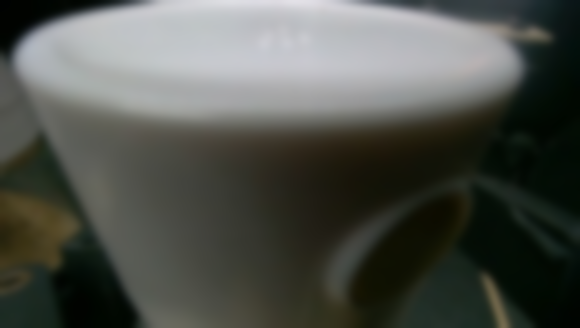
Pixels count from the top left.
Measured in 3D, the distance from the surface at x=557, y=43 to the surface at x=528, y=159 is 3 ft.
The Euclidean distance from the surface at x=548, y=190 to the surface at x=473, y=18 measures 3 ft.
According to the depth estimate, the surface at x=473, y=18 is 5 ft from the camera.
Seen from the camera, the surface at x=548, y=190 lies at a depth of 3 ft.
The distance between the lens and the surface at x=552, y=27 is 5 ft.
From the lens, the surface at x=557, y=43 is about 5 ft away.
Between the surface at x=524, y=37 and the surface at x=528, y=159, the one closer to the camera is the surface at x=528, y=159.
